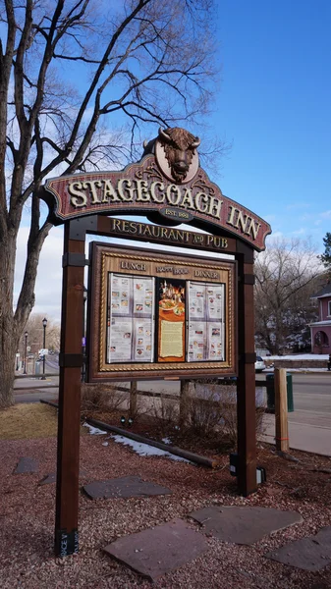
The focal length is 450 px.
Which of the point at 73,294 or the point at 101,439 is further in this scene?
the point at 101,439

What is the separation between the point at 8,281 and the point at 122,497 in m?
8.12

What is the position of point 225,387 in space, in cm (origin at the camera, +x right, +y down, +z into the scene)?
(90, 139, 677)

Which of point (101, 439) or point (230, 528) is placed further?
point (101, 439)

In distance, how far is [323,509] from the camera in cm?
431

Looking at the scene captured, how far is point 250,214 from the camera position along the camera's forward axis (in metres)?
5.15

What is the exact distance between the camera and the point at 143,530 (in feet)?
12.5

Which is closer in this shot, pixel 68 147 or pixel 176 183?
pixel 176 183

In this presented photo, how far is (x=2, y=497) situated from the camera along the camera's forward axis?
4820 millimetres

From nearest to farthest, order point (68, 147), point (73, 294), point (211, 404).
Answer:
point (73, 294) < point (211, 404) < point (68, 147)

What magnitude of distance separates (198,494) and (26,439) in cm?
429

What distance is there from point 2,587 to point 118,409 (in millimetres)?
6977

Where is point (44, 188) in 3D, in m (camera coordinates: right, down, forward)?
(-1.01, -0.88, 3.78)

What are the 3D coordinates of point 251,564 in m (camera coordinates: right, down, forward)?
(0.62, 1.93, 3.23)

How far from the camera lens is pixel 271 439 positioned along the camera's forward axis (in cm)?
746

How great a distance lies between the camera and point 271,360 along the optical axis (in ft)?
129

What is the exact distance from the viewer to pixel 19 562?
3.26 metres

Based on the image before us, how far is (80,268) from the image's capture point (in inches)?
148

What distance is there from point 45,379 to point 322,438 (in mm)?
22866

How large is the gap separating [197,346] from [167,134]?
2.17 m

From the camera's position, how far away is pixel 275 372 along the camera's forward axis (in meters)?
6.64

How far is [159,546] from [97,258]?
93.5 inches

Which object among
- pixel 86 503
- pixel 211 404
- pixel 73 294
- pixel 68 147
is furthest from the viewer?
pixel 68 147
